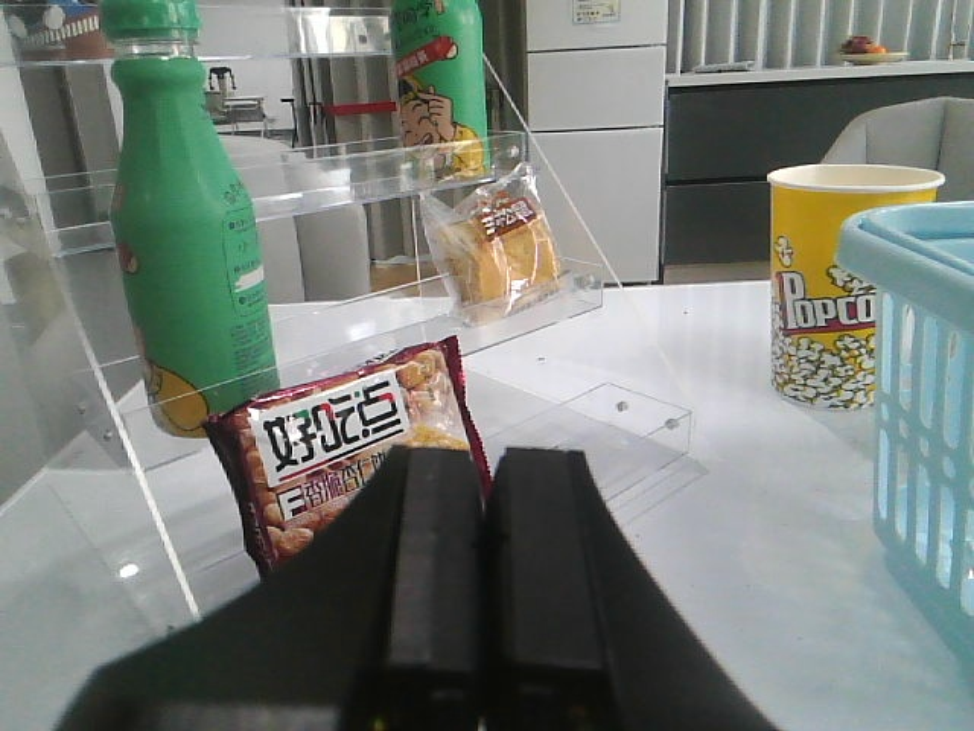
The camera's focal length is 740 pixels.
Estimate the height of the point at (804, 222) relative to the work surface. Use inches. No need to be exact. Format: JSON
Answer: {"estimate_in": 6}
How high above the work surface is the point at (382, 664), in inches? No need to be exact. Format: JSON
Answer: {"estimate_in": 9}
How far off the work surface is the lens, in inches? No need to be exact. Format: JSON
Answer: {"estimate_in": 11}
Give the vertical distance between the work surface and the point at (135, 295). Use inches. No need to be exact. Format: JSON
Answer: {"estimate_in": 7}
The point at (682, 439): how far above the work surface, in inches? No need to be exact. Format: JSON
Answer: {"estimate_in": 0}
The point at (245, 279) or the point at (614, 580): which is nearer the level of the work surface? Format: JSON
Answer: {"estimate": "point at (245, 279)"}
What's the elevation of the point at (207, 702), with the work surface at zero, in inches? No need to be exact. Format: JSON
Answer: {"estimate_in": 9}
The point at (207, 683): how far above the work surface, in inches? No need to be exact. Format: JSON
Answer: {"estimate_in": 9}
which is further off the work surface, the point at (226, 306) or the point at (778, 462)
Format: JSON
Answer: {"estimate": "point at (226, 306)"}
